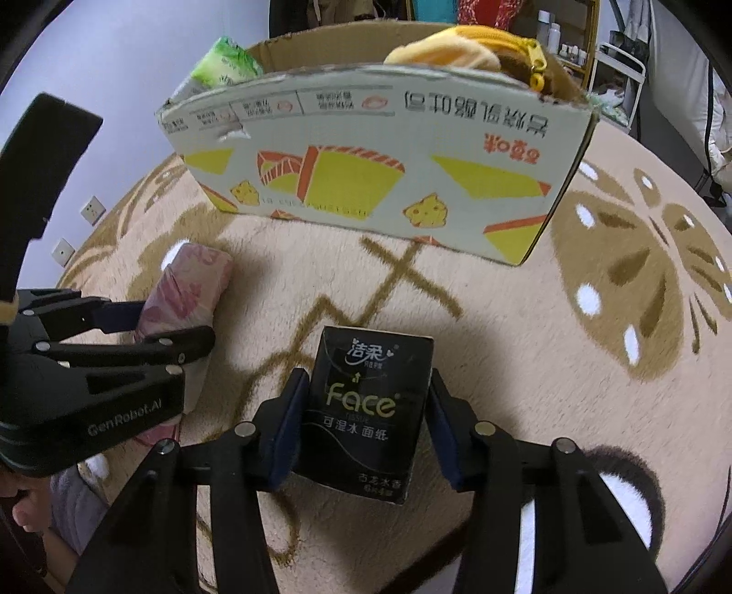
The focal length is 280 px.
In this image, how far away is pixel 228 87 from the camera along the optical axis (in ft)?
0.306

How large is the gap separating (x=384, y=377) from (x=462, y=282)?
0.085 metres

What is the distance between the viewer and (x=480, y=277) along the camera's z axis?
0.515ft

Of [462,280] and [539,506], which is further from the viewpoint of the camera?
[462,280]

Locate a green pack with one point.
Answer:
(224, 62)

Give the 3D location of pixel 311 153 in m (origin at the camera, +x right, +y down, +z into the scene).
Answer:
(-0.027, -0.077, 0.128)

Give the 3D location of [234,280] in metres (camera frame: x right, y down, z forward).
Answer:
(-0.088, -0.015, 0.176)

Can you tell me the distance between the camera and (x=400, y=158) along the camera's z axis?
11.7cm

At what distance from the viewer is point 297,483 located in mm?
116

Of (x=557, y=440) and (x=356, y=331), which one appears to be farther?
(x=356, y=331)

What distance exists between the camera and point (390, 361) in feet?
0.330

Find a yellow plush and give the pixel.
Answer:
(457, 52)

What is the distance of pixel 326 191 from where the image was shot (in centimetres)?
15.4

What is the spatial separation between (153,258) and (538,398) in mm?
303

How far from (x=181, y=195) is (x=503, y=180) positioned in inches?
11.48

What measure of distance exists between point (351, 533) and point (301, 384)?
0.268 ft

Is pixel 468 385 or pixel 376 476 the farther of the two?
pixel 468 385

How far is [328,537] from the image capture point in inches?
4.02

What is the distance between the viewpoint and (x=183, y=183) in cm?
24.6
